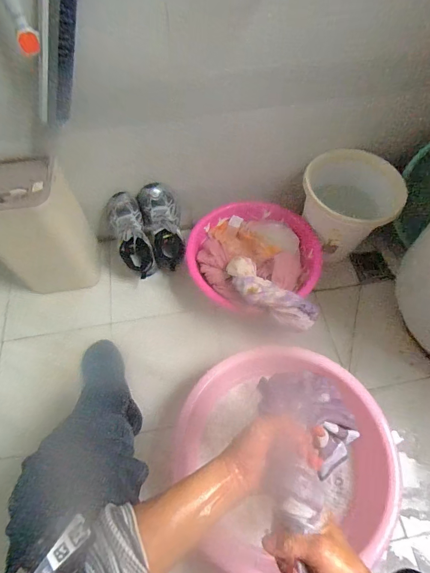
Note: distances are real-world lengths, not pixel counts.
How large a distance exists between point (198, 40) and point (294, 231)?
522mm

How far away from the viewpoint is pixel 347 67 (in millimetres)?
799

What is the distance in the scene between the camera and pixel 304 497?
0.348 meters

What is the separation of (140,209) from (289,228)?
0.435 meters

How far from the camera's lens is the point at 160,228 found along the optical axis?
0.888 m

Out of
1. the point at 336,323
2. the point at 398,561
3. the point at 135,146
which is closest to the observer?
the point at 398,561

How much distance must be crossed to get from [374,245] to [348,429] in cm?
71.3

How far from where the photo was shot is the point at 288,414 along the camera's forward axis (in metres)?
0.400

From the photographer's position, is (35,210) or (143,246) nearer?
(35,210)

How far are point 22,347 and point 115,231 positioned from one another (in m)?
0.406

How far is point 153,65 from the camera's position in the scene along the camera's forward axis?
719 mm

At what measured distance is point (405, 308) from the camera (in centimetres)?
82.4

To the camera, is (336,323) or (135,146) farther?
(336,323)

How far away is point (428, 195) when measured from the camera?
0.931m

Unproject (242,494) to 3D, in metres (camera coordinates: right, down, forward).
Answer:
(0.031, 0.240, 0.374)

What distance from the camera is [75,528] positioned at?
28.2 centimetres

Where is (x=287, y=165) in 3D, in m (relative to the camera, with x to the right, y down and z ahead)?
(0.212, -0.354, 0.956)

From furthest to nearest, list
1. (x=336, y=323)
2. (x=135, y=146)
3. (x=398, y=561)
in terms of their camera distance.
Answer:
(x=336, y=323) → (x=135, y=146) → (x=398, y=561)

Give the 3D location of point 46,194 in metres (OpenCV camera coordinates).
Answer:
(-0.380, -0.207, 0.733)

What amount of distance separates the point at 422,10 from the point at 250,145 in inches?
18.25

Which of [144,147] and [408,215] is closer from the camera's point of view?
[144,147]

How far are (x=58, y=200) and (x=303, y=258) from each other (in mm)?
660

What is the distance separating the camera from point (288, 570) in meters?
0.340
